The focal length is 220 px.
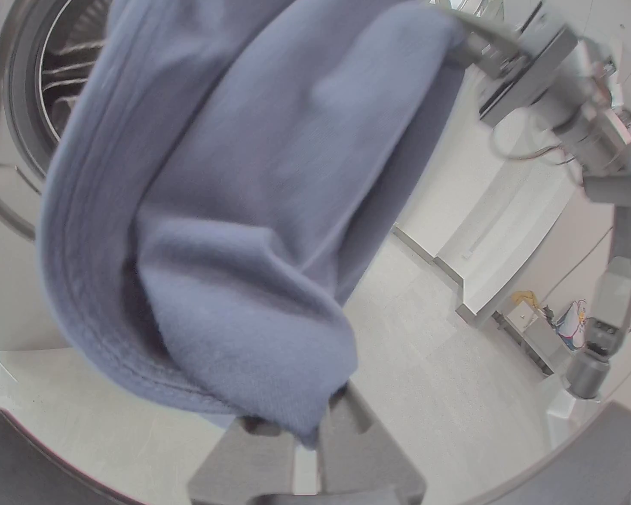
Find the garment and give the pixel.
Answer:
(249,162)

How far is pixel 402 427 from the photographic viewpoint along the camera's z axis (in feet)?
1.778

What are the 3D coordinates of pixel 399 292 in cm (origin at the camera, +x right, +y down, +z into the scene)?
(49.0, 23.7, 127.7)

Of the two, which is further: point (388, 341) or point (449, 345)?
point (449, 345)

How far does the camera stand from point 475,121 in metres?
1.697

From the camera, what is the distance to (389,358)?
0.767 meters

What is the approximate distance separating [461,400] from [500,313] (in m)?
1.528

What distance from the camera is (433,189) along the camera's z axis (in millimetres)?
2127

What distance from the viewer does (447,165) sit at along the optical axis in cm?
198.0

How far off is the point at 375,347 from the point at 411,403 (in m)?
0.230

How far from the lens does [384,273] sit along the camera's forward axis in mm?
1383

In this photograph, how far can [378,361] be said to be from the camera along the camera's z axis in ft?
2.383

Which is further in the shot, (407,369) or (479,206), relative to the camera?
(479,206)

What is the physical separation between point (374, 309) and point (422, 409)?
1.496 ft

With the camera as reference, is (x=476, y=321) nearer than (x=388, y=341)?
No

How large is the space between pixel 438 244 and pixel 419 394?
193.3 centimetres

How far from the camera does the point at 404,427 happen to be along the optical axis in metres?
0.545

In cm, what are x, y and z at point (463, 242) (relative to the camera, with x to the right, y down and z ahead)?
(162.9, -8.4, 222.0)
